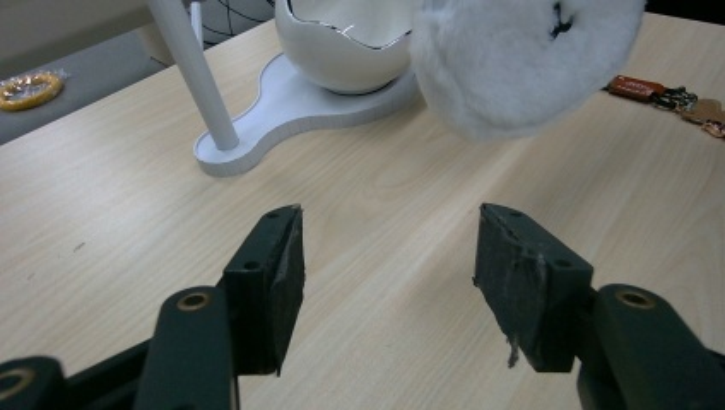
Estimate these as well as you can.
Camera-to-plush @ [520, 58] range in mm?
166 millimetres
depth of pixel [67, 33]
Use mm.
1247 millimetres
From where this photo was taken, how far away is pixel [318, 199] in mm?
284 millimetres
What's the distance from my viewpoint to pixel [500, 241] in mm?
91 millimetres
Of pixel [517, 340] and pixel [529, 76], which has the smaller depth?
pixel [517, 340]
Is pixel [67, 246] less than 400 millimetres away from where the picture was taken?
yes
Give the 3D distance separating the plush @ [520, 58] and pixel [500, 241]. Use mm.
112 millimetres
